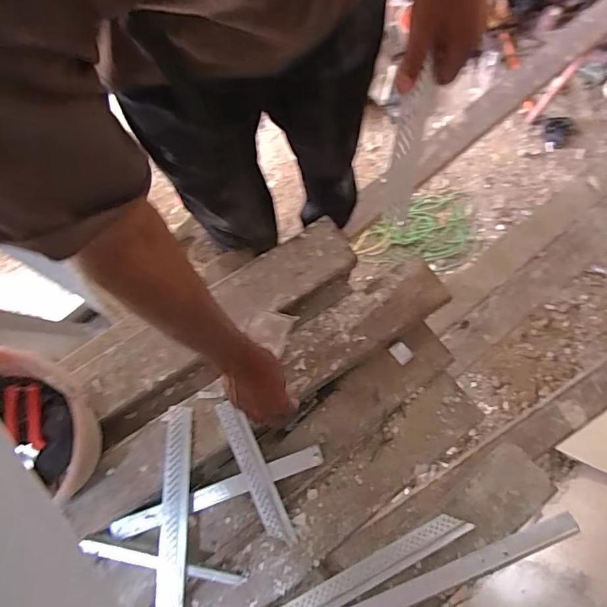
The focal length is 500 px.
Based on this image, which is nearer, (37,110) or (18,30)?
(18,30)

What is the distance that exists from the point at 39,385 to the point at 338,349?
0.452 metres

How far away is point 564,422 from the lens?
1256mm

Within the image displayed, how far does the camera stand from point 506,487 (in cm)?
79.0

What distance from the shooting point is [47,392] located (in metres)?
0.724

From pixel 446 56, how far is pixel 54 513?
0.527 meters

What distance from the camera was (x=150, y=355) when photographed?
81.0 centimetres

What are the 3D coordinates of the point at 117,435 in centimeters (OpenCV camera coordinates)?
(-31.2, 22.1, 83.7)

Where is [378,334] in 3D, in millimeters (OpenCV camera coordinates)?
(123, 50, 815)

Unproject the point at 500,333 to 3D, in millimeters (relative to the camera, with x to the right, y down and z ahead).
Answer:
(496, 75, 1256)

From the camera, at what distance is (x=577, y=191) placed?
1.374 m

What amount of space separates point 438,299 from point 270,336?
0.285 meters

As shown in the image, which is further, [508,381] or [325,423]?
[508,381]

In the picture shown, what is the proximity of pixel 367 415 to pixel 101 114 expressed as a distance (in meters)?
0.660

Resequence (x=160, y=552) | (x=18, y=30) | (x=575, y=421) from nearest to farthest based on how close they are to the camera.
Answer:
(x=18, y=30) → (x=160, y=552) → (x=575, y=421)

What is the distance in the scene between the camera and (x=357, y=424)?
0.829 metres

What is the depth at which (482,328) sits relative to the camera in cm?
127.1

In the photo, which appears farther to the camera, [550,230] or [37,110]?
[550,230]

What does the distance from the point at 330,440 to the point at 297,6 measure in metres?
0.617

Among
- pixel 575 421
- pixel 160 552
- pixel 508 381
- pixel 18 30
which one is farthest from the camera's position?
pixel 508 381

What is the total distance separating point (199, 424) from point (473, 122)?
128.1cm

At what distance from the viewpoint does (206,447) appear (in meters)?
0.773

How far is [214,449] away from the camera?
30.79 inches
